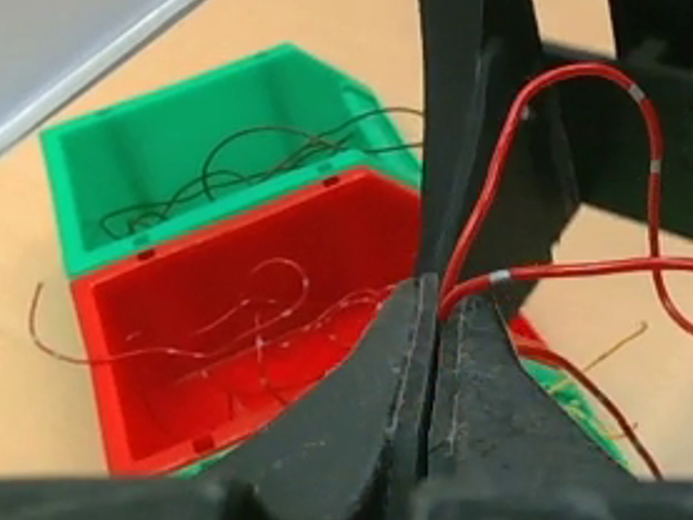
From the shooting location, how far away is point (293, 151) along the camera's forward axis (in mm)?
566

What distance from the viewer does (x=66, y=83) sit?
709mm

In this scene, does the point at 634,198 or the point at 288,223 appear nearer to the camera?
the point at 634,198

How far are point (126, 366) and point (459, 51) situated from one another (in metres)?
0.262

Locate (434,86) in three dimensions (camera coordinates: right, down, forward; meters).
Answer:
(0.019, -0.038, 0.210)

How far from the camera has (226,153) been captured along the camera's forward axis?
1.829 feet

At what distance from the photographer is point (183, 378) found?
1.583 feet

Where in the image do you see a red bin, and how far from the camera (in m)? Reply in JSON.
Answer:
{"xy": [241, 331], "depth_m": 0.485}

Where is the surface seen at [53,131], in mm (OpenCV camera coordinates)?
(-148, -67, 522)

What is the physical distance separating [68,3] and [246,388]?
359 mm

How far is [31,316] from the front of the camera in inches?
21.73

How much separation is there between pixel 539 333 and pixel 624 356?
0.142ft

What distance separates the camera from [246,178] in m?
0.561

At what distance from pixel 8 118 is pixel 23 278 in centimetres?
16.6

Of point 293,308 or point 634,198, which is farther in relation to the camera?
point 293,308

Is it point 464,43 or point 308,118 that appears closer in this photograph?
point 464,43

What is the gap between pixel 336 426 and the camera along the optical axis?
0.302 ft

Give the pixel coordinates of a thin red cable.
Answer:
(679, 288)

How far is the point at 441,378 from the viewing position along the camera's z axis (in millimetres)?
104
